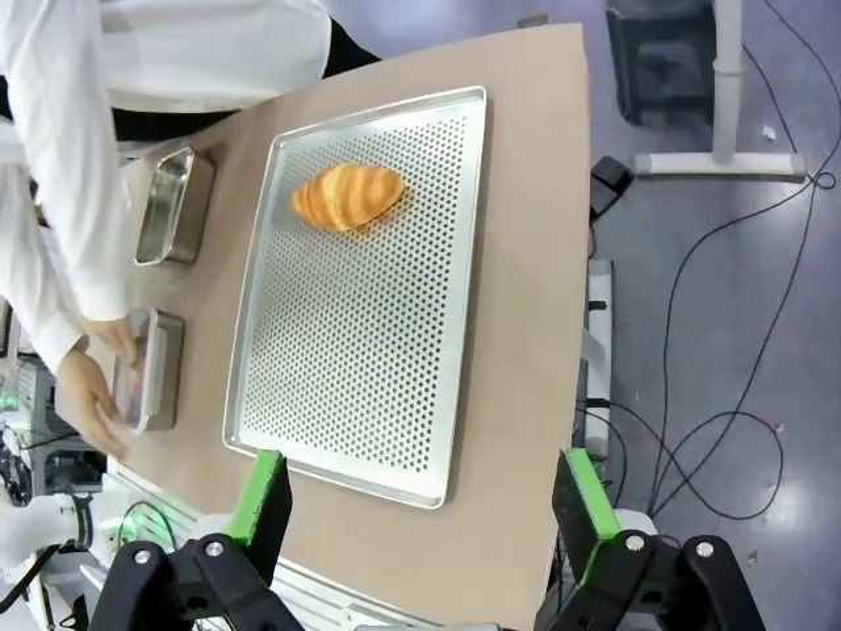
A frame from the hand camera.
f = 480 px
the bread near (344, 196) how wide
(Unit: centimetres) 7.1 cm or so.
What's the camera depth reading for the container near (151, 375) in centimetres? It's about 57.7 cm away.
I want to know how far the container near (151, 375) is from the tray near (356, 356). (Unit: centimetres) They're about 32.5 cm apart.
